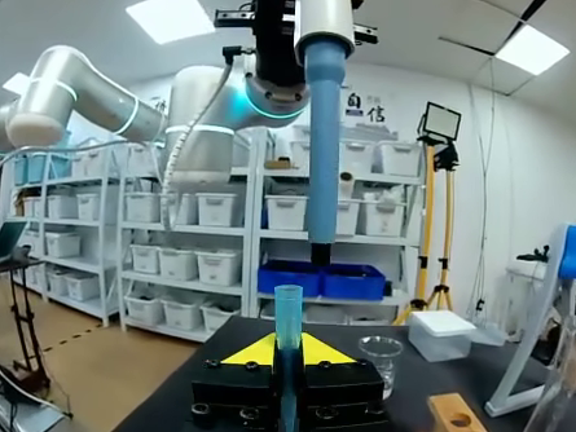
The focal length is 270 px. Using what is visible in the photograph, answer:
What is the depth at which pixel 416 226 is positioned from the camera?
209.9cm

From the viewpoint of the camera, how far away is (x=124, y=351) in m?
1.593

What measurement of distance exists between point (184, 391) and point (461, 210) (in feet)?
8.379

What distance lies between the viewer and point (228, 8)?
1644 mm

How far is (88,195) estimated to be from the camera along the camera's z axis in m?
2.014

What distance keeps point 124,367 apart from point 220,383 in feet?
6.332

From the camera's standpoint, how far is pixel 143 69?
2406 mm

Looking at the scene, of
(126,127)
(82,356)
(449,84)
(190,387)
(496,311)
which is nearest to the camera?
(190,387)

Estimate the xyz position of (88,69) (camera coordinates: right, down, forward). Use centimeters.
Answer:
(-38.2, -29.4, 36.5)

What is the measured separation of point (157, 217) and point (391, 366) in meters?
2.108

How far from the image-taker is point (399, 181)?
5.683ft

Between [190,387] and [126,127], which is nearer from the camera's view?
[190,387]

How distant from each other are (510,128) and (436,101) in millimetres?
967

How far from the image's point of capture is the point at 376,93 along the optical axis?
2.317 meters

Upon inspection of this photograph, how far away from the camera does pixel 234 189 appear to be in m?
2.296

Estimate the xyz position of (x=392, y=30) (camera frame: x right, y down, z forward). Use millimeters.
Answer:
(854, -1564, 1765)

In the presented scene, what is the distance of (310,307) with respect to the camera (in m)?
1.971

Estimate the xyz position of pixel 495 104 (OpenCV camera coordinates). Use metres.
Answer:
(2.237, -1.279, 2.160)

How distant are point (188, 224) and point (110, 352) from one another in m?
1.183

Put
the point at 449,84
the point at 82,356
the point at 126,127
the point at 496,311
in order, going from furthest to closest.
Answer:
the point at 449,84 → the point at 496,311 → the point at 82,356 → the point at 126,127

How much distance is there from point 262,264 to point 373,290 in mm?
860

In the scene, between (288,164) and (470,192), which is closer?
(288,164)

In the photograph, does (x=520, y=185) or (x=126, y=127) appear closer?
(x=126, y=127)
